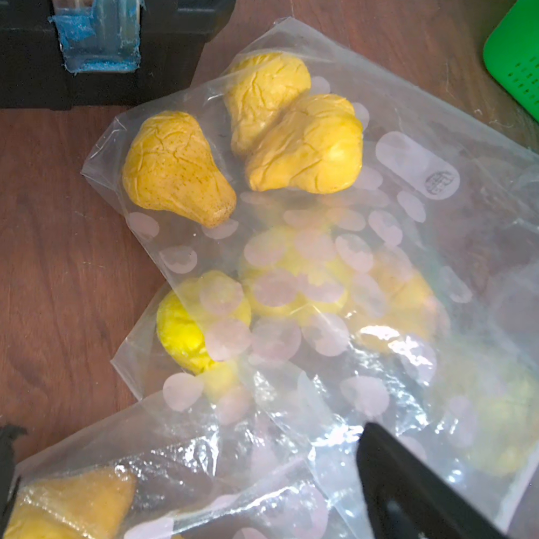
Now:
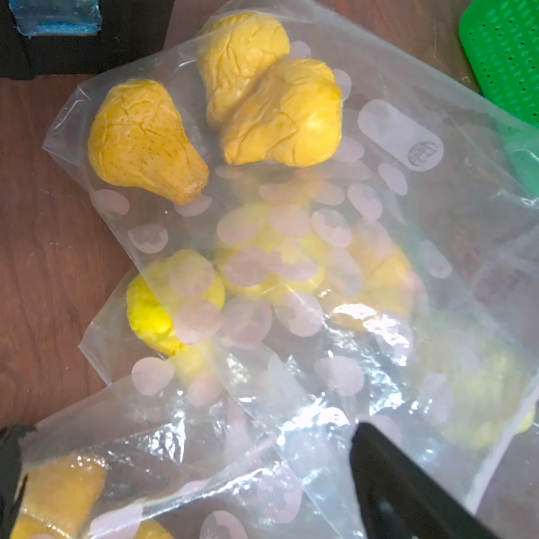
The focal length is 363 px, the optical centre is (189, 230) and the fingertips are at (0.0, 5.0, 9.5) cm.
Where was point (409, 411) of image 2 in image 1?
[435, 431]
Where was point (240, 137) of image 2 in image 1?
[264, 165]
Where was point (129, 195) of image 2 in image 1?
[159, 218]
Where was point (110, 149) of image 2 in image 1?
[145, 175]
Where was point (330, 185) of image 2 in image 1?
[351, 211]
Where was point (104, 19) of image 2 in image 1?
[142, 58]
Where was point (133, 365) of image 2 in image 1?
[165, 380]
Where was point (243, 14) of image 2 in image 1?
[268, 53]
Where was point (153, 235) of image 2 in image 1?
[184, 256]
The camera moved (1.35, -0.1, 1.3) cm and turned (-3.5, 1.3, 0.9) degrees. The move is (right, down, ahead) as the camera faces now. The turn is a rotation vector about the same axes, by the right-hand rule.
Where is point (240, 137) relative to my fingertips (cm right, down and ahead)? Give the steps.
In image 1: (264, 165)
Lens distortion: small, but non-square pixels can throw off triangulation
Estimated depth ≈ 24.9 cm
Right of the camera ≈ 3.5 cm
Down from the camera ≈ -6.0 cm
From the fingertips = (right, down, depth) − fingertips = (3.5, -6.0, 24.9) − (0.0, 5.0, 9.5) = (3.5, -11.0, 15.4) cm
Between the fingers? no
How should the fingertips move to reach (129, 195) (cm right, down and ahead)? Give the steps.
In image 1: (159, 218)
Lens distortion: small
Without the rotation = (159, 218) rotated by (3.5, -1.3, -0.9) degrees = (150, 196)
Shift in x = 150 − 129 = 21 px
Pixels from centre = 150 − 189 = -39 px
Depth = (focal length × move right − pixels from centre × move ahead) ÷ shift = (363 × 1.35 − (-39) × 1.3) ÷ 21 = (490.05 − (-50.7)) ÷ 21 = 540.75 ÷ 21 = 25.8 cm
Right of the camera = (x − centre x) × depth ÷ focal length = (129 − 189) × 25.8 ÷ 363 = -4.3 cm
Down from the camera = (y − centre y) × depth ÷ focal length = (195 − 230) × 25.8 ÷ 363 = -2.5 cm
From the fingertips = (right, down, depth) − fingertips = (-4.3, -2.5, 25.8) − (0.0, 5.0, 9.5) = (-4.3, -7.5, 16.3) cm
Between the fingers? no
